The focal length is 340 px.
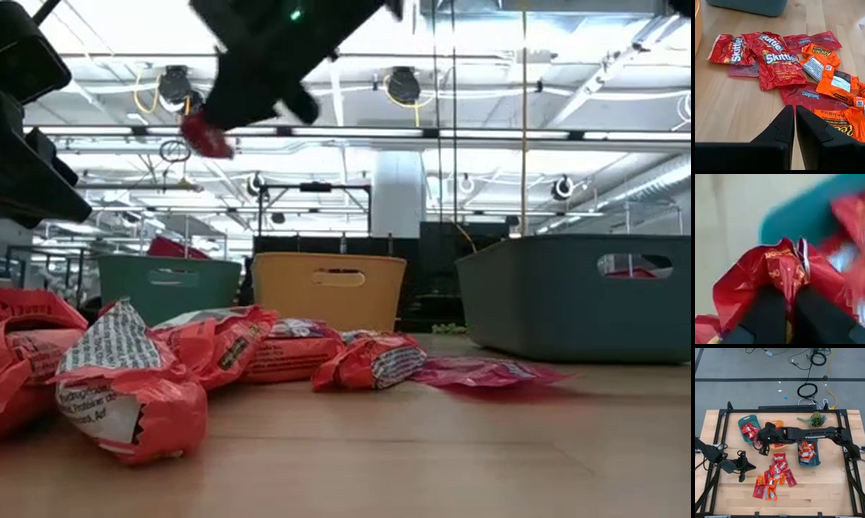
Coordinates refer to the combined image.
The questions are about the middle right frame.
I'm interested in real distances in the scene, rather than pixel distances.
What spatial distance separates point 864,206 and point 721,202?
0.484 feet

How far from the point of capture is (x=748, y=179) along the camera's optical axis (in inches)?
14.99

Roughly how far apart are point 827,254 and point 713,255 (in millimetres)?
109

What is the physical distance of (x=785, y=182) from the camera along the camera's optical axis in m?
0.39

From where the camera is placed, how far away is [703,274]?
31.6 centimetres

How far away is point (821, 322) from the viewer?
0.258 ft

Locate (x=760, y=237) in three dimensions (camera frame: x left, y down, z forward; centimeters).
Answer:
(1.5, -1.6, 25.7)

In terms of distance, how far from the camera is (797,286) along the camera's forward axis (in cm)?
10.1

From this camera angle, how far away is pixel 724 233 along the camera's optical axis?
13.47 inches

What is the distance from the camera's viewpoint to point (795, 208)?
11.27 inches

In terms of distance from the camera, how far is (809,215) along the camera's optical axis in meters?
0.30

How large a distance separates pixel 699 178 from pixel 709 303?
0.15m

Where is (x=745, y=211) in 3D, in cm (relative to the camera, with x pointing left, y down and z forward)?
(3.8, -5.1, 36.0)

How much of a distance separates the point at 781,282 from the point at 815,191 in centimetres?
20.5

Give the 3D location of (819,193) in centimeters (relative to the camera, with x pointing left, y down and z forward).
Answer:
(-3.4, -5.8, 29.8)

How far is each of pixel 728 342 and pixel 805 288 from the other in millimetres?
40

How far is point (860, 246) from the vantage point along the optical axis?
1.012 ft
